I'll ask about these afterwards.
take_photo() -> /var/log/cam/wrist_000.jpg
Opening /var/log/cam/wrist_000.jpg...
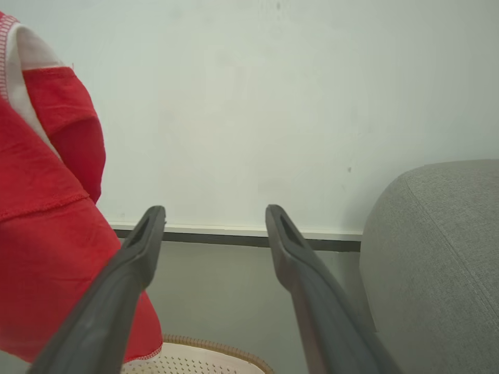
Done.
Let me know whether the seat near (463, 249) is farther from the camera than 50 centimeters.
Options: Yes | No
No

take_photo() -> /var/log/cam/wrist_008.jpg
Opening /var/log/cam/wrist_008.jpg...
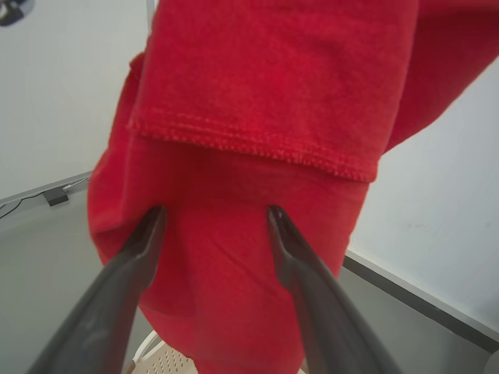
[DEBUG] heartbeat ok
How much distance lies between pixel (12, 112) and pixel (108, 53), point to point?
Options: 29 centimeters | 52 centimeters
29 centimeters

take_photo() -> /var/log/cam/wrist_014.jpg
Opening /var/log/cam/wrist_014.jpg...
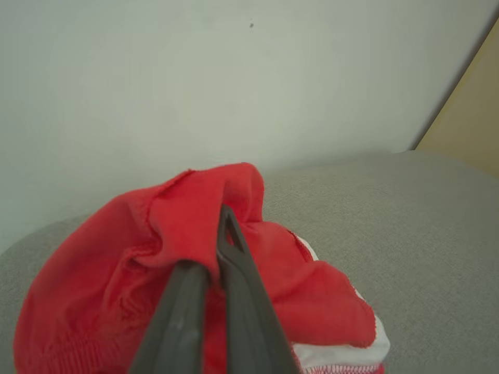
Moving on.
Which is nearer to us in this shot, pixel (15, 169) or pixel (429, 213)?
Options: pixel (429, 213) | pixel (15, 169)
pixel (15, 169)

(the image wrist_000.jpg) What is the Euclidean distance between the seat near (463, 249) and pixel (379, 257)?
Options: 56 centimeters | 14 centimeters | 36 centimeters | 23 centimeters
14 centimeters

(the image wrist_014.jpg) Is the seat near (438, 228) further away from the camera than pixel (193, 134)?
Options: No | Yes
No

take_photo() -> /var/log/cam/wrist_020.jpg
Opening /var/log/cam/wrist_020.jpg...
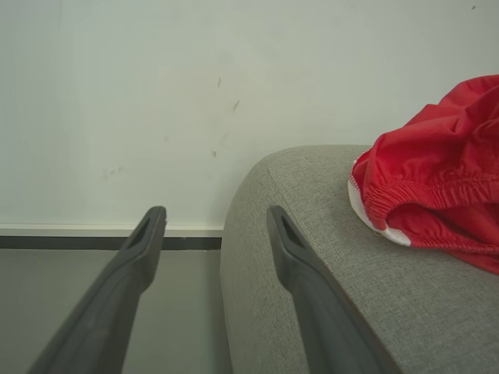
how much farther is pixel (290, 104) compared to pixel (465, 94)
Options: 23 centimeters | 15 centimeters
23 centimeters

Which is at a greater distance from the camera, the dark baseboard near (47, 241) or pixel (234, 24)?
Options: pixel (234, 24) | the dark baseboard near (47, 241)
the dark baseboard near (47, 241)

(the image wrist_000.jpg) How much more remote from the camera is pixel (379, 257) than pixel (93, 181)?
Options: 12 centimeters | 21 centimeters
21 centimeters

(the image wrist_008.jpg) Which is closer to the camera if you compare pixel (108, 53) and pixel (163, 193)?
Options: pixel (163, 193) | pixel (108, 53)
pixel (163, 193)

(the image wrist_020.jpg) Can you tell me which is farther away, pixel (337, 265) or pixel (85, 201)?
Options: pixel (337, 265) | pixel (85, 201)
pixel (85, 201)

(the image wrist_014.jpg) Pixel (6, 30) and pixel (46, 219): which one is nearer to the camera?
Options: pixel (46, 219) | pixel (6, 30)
pixel (6, 30)

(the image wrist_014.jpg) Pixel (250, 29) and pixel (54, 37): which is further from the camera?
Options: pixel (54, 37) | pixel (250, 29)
pixel (250, 29)

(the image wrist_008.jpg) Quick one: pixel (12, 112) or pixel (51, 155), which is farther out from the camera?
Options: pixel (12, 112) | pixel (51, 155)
pixel (51, 155)

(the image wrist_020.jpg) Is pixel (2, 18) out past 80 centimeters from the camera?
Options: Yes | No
No

